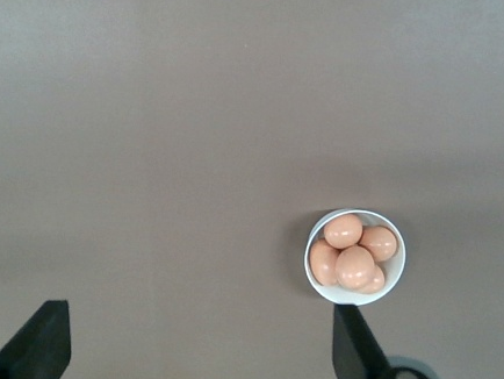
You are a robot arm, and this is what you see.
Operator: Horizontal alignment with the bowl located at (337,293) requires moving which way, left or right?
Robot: From what I can see, right.
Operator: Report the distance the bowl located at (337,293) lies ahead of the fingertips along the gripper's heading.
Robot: Estimated 0.354 metres.
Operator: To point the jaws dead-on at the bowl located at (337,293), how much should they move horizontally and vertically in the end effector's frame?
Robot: It's 0.136 metres right and 0.154 metres down.
